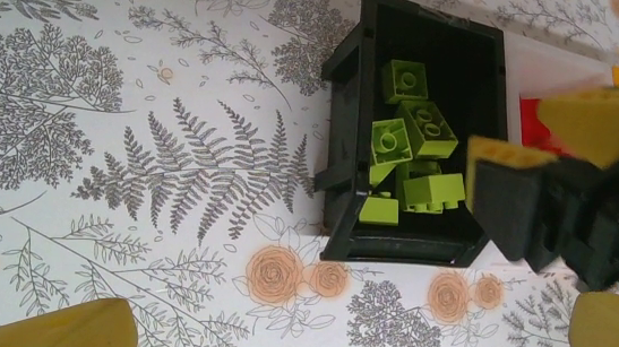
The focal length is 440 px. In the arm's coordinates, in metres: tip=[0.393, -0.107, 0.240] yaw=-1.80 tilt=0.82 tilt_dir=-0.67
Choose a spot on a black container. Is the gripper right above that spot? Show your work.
Black container: pixel (460, 51)
Spot straight below the gripper: (211, 290)
Offset right in the image ≈ 0.169 m
Offset up in the image ≈ 0.177 m
Image right, in the arm's axes = (cos(yaw), sin(yaw)) = (cos(-1.80), sin(-1.80)) = (-0.227, -0.974)
Image up, in the arm's axes = (-sin(yaw), cos(yaw)) = (0.974, -0.227)
Move = offset right · image right + offset up · image up = 0.169 · (-0.227, -0.974) + 0.177 · (0.974, -0.227) = (0.134, -0.205) m
New position = tip + move = (0.393, -0.107) + (0.134, -0.205) = (0.527, -0.312) m
Length of the move = √(0.134² + (-0.205)²) = 0.245 m
Lined up (within 0.02 m)? 0.245 ≥ 0.02, so no
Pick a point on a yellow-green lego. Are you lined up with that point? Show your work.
Yellow-green lego: pixel (404, 77)
Spot straight below the gripper: (211, 290)
Offset right in the image ≈ 0.140 m
Offset up in the image ≈ 0.165 m
Image right, in the arm's axes = (cos(yaw), sin(yaw)) = (cos(-1.80), sin(-1.80)) = (-0.227, -0.974)
Image up, in the arm's axes = (-sin(yaw), cos(yaw)) = (0.974, -0.227)
Move = offset right · image right + offset up · image up = 0.140 · (-0.227, -0.974) + 0.165 · (0.974, -0.227) = (0.129, -0.174) m
New position = tip + move = (0.393, -0.107) + (0.129, -0.174) = (0.522, -0.281) m
Length of the move = √(0.129² + (-0.174)²) = 0.217 m
Lined up (within 0.02 m)? 0.217 ≥ 0.02, so no
